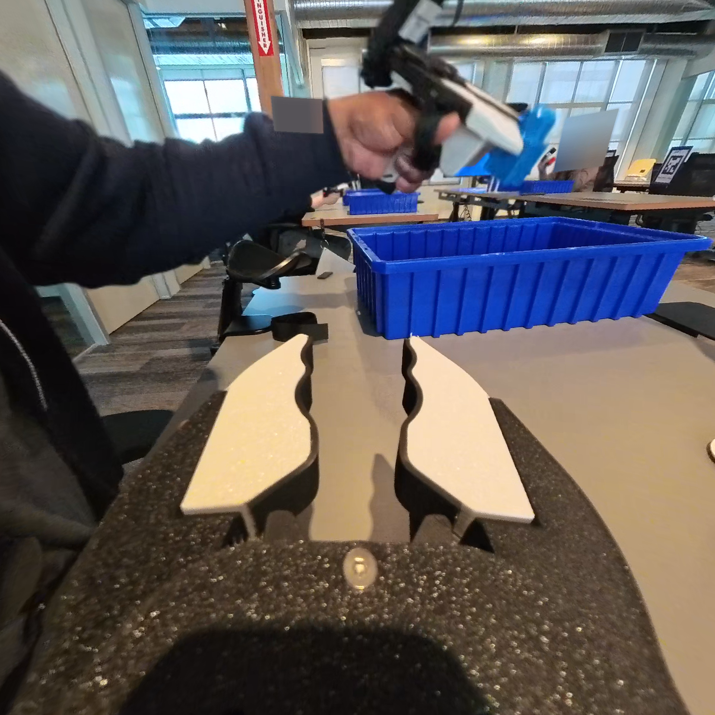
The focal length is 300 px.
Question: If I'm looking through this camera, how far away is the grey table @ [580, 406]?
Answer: 263 millimeters.

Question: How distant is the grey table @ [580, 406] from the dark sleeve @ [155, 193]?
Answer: 451 millimeters.

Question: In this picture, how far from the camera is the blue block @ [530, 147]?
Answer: 265 millimeters.

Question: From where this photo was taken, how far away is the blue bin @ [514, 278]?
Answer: 358 millimeters.

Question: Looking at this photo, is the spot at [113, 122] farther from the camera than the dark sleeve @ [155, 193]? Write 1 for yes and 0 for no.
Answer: 1

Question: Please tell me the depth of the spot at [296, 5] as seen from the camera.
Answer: 3694 millimeters.

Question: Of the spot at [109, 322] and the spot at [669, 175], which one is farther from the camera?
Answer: The spot at [669, 175].

